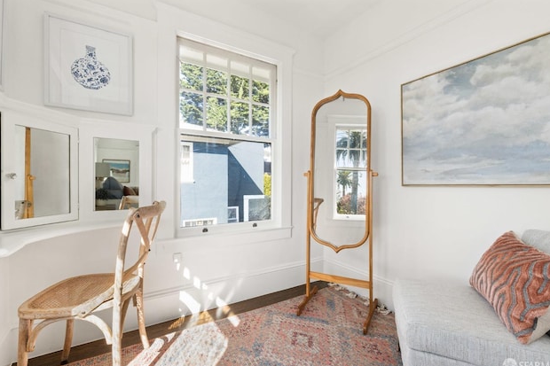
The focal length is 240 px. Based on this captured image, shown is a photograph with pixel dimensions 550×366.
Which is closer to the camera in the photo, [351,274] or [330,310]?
[330,310]

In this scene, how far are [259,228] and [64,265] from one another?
1532mm

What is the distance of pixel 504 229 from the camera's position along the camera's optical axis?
1535 mm

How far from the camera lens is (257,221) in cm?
256

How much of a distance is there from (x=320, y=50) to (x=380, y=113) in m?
1.17

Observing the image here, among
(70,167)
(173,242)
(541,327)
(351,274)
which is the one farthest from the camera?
(351,274)

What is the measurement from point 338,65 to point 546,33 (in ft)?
5.33

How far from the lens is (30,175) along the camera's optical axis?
4.85ft

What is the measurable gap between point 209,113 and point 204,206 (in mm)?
855

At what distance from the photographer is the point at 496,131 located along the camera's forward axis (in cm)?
155

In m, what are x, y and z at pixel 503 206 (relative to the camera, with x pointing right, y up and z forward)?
(1.47, -0.15, 1.54)

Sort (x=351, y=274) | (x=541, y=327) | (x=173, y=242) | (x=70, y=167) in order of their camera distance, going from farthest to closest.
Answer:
(x=351, y=274) → (x=173, y=242) → (x=70, y=167) → (x=541, y=327)

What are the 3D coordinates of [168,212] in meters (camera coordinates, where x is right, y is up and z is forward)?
(-0.88, -0.24, 2.02)

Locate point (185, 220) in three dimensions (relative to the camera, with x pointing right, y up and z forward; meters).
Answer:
(-0.79, -0.33, 2.18)

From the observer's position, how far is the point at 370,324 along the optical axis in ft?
6.27

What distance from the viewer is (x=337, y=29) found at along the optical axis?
2689mm

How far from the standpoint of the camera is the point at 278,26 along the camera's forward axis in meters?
2.56

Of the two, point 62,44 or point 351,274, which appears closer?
point 62,44

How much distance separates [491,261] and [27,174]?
268 centimetres

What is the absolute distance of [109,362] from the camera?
153cm

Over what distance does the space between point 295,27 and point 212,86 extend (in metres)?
1.19

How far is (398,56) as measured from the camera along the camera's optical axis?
2.13 meters

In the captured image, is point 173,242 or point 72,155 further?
point 173,242
